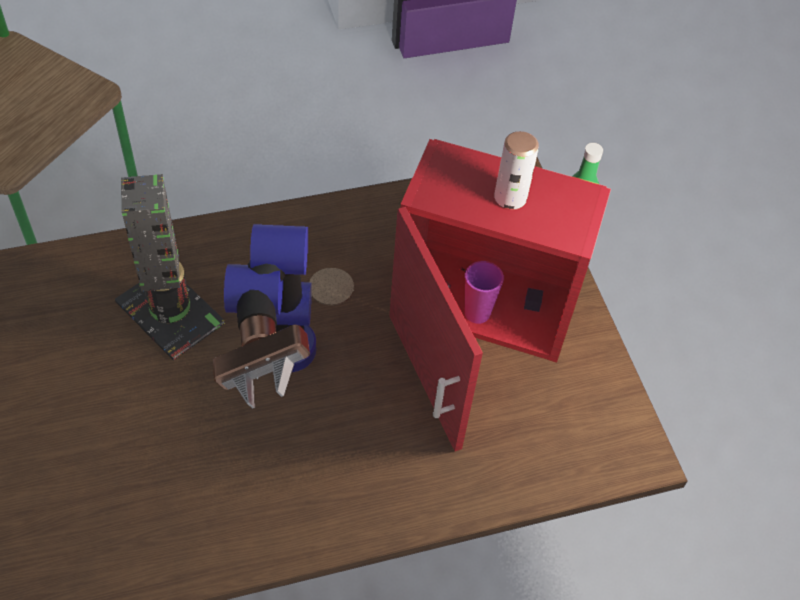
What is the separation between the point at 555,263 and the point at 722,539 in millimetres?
1066

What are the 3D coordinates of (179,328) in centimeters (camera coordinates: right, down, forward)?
(-40.0, 5.2, 193.9)

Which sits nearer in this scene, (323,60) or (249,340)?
(249,340)

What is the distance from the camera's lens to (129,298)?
197.1 centimetres

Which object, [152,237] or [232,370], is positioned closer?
[232,370]

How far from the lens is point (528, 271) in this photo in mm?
2022

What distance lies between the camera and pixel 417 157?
3.323m

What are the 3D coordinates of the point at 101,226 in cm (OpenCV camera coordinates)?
(-86.6, -21.3, 310.4)

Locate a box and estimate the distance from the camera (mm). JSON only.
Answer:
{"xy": [150, 231], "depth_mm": 1721}

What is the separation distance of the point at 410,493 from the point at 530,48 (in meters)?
2.234

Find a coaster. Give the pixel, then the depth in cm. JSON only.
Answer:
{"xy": [331, 286], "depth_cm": 201.8}

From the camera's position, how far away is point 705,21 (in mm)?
3764

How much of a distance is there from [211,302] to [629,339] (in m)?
1.398

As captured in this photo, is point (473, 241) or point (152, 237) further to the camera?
point (473, 241)

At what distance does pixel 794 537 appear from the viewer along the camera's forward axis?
8.712ft

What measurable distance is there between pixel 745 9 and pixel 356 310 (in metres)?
2.479

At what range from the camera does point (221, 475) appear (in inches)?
70.42

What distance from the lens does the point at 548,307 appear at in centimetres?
200.2

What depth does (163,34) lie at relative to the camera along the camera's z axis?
141.07 inches
